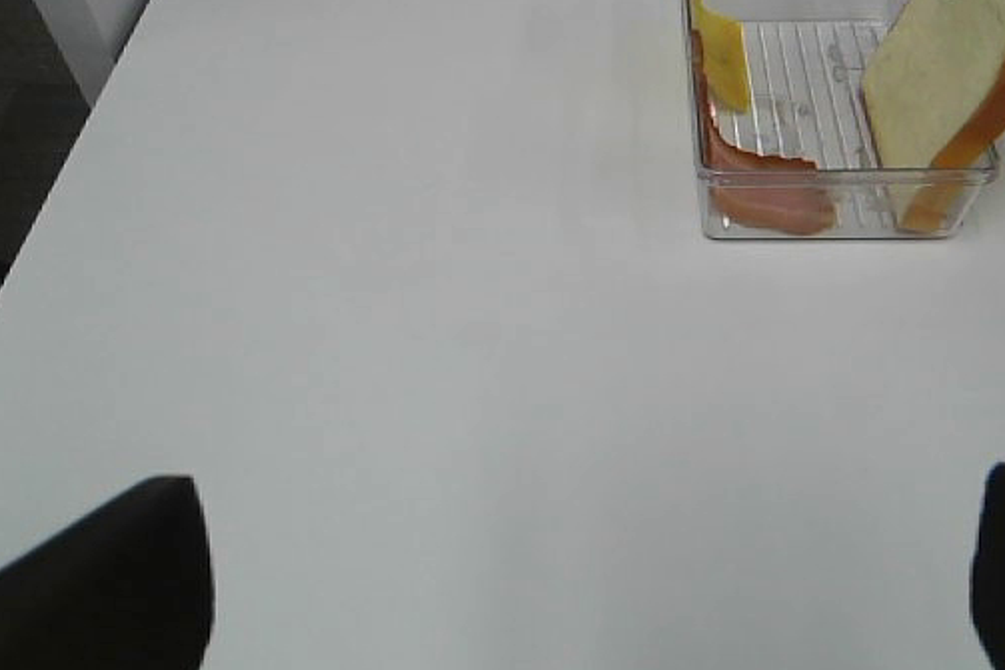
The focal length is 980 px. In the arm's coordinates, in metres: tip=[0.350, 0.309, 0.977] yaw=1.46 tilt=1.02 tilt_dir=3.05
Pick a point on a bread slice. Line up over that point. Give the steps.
Bread slice: pixel (948, 79)
Where the gripper would land: below the image
Error right in the image ≈ 0.160 m
Error up in the image ≈ 0.296 m
Image right, in the arm's axes = (cos(yaw), sin(yaw)) = (cos(1.46), sin(1.46)) = (0.111, 0.994)
Image up, in the arm's axes = (-sin(yaw), cos(yaw)) = (-0.994, 0.111)
Move = error right × image right + error up × image up = 0.160 × (0.111, 0.994) + 0.296 × (-0.994, 0.111) = (-0.276, 0.192) m
New position = tip + move = (0.350, 0.309) + (-0.276, 0.192) = (0.074, 0.501) m
Length of the move = √((-0.276)² + 0.192²) = 0.336 m
Already lined up (within 0.02 m)? 0.336 ≥ 0.02, so no
